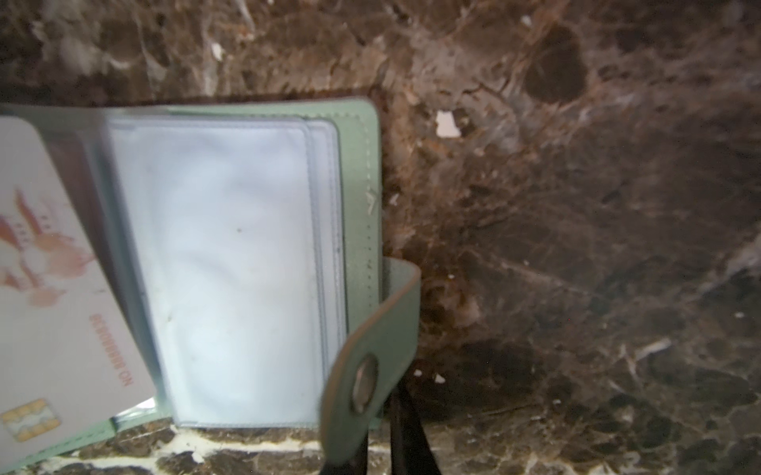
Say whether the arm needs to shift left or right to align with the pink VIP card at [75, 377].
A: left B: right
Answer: A
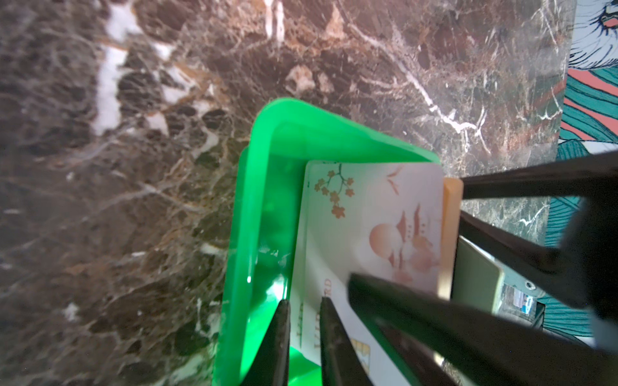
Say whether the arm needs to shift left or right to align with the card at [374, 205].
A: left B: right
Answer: B
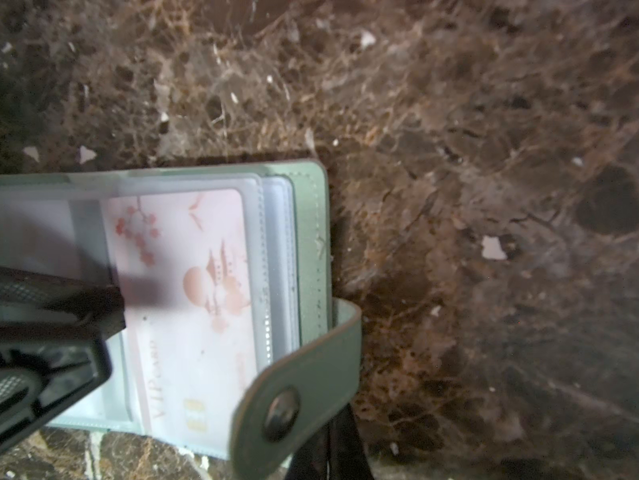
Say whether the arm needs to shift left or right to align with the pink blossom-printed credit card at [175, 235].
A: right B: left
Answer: B
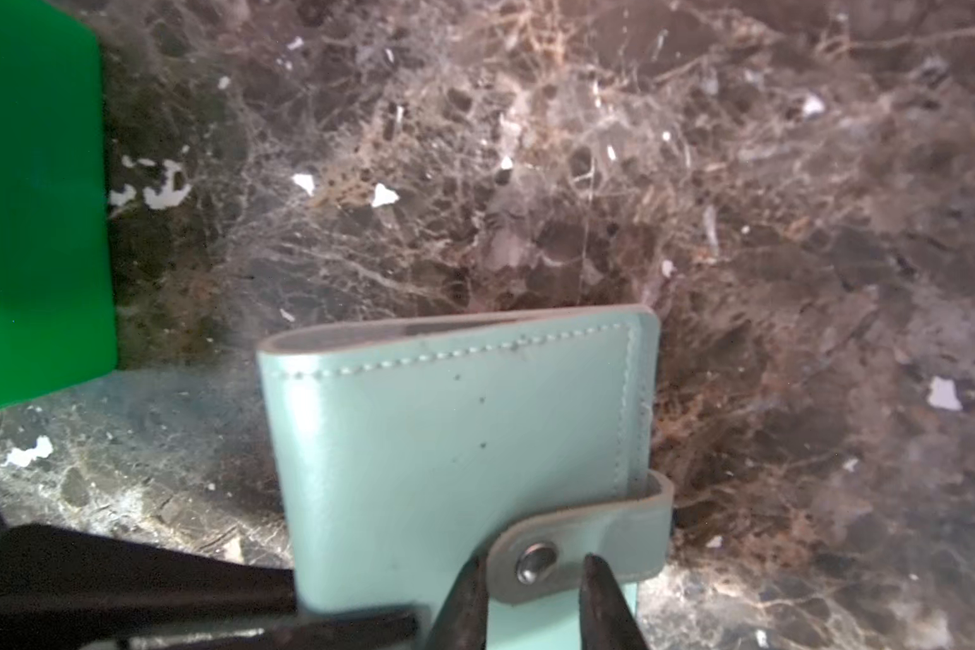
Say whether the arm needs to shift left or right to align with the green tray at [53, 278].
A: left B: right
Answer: A
